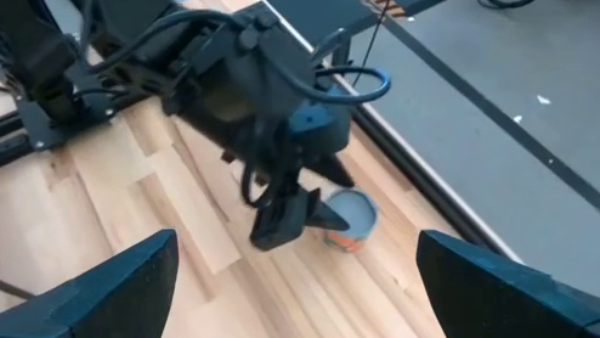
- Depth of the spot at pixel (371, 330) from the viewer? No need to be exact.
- about 18in
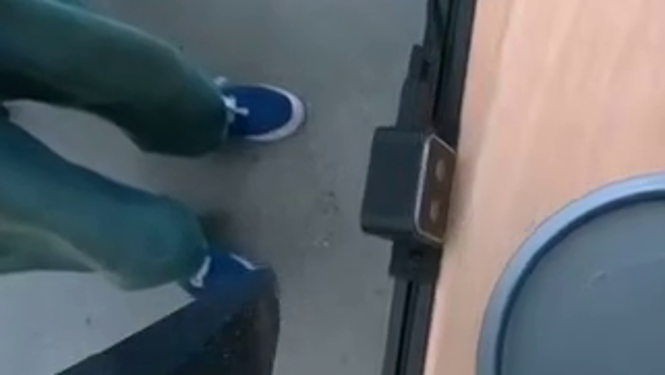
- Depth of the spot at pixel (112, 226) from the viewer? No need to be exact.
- about 39in
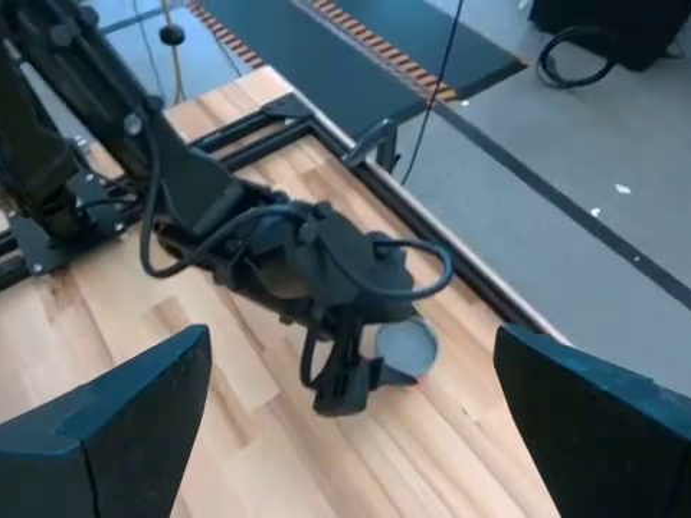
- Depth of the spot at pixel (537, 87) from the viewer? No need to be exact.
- about 90in
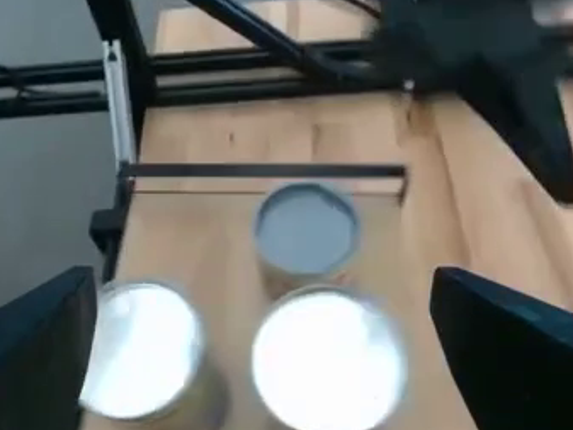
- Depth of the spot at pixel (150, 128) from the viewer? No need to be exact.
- about 25in
